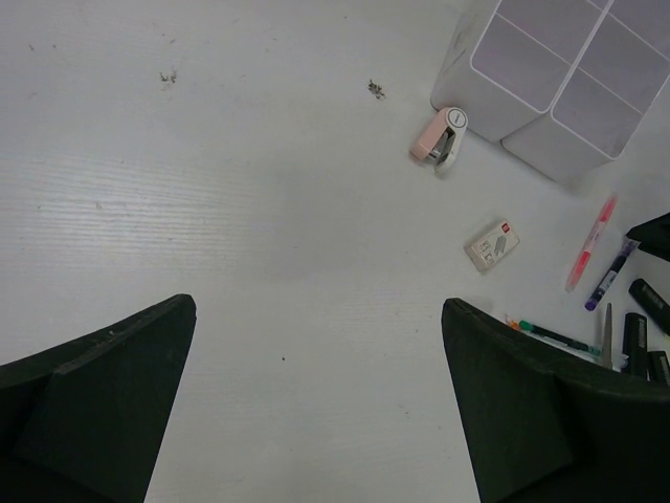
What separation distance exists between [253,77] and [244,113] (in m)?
0.039

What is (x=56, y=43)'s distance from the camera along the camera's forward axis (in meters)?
0.328

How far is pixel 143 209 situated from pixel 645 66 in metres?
0.498

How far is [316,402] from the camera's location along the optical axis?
0.339 meters

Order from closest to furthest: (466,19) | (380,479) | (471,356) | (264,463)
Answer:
(471,356)
(264,463)
(380,479)
(466,19)

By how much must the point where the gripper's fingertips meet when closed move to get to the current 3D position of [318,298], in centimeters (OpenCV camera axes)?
(-0.5, 1.8, 20.7)

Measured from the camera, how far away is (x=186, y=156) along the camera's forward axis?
34.4 centimetres

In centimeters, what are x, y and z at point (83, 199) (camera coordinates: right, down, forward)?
(-19.1, -4.5, 31.3)

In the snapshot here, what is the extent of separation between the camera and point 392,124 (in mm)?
414

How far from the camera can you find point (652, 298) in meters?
0.468

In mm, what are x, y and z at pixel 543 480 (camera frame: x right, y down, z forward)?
(41, 43, 78)

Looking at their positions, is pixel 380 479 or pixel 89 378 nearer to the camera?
pixel 89 378

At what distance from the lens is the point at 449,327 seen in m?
0.139

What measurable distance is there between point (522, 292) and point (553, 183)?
0.141 m

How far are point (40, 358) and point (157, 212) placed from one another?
26.0 centimetres

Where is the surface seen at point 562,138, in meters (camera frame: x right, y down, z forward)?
(0.232, -0.119, 0.406)

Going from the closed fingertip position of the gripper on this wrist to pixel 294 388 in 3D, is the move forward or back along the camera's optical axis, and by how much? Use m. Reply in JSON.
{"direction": "forward", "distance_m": 0.186}

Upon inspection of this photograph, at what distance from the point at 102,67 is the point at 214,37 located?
101 millimetres

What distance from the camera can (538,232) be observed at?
0.448 metres

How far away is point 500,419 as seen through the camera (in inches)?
3.85

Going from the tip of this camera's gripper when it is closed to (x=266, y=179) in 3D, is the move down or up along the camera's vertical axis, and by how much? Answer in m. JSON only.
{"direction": "up", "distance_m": 0.086}

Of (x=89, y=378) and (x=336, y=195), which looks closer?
(x=89, y=378)

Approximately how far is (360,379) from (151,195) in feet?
0.763

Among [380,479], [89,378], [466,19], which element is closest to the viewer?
[89,378]

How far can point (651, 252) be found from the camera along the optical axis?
1.550 feet

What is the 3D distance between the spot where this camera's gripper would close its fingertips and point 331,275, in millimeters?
215

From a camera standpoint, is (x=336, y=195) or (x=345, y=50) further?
(x=345, y=50)
